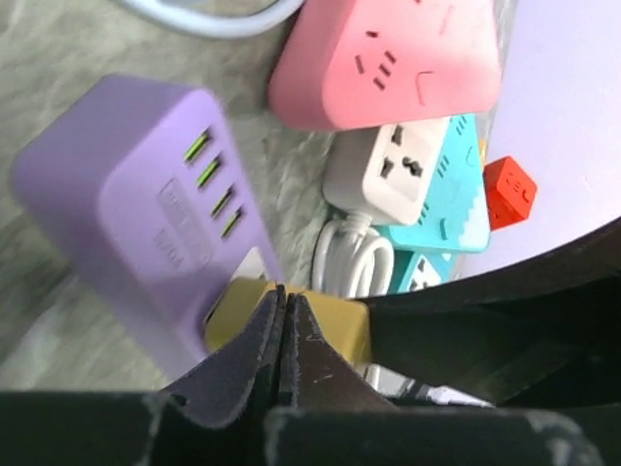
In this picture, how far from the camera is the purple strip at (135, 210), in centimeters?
12.9cm
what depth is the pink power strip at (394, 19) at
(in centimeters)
21.4cm
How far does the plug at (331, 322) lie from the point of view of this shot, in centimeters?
16.0cm
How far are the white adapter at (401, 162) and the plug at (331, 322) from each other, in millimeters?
144mm
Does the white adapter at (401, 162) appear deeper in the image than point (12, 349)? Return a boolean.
true
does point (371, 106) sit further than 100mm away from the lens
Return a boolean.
true
